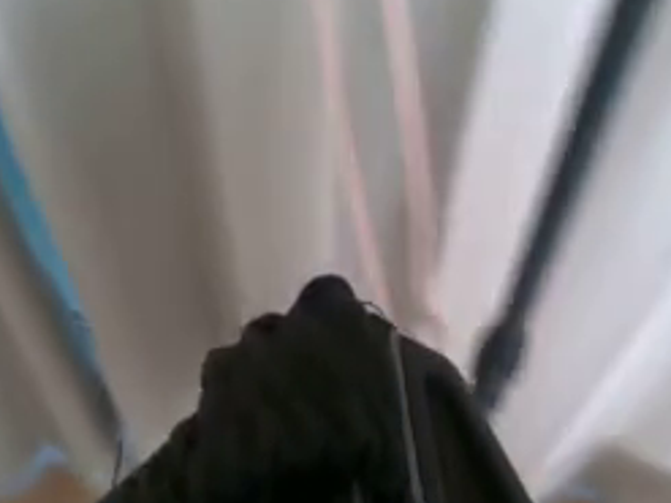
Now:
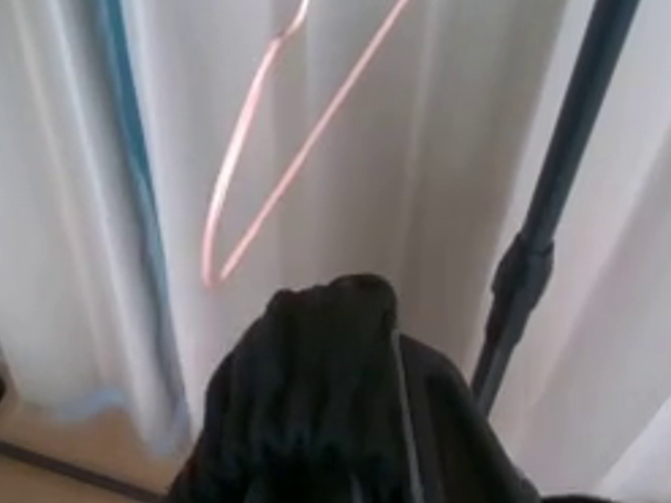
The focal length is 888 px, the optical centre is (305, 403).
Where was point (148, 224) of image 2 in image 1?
[63, 310]
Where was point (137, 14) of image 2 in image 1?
[19, 136]
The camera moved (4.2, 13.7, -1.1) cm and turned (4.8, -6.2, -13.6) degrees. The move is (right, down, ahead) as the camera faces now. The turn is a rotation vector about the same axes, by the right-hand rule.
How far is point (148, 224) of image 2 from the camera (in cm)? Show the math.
Match in image 1: (63, 310)
Lens distortion: small
Corrected for the turn = (63, 310) rotated by (-4.8, 6.2, 13.6) degrees = (183, 344)
Disparity in y = 344 − 224 = 120 px
Pixels from centre = 344 − 403 = -59 px
Depth = (focal length × move down − pixels from centre × move ahead) / disparity = (888 × 13.7 − (-59) × (-1.1)) / 120 = (12165.6 − 64.9) / 120 = 12100.7 / 120 = 100.8 cm
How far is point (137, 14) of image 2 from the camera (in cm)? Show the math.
Match in image 1: (19, 136)
Lens distortion: small
Corrected for the turn = (19, 136) rotated by (-4.8, 6.2, 13.6) degrees = (185, 175)
Disparity in y = 175 − 14 = 161 px
Pixels from centre = 175 − 403 = -228 px
Depth = (focal length × move down − pixels from centre × move ahead) / disparity = (888 × 13.7 − (-228) × (-1.1)) / 161 = (12165.6 − 250.8) / 161 = 11914.8 / 161 = 74.0 cm
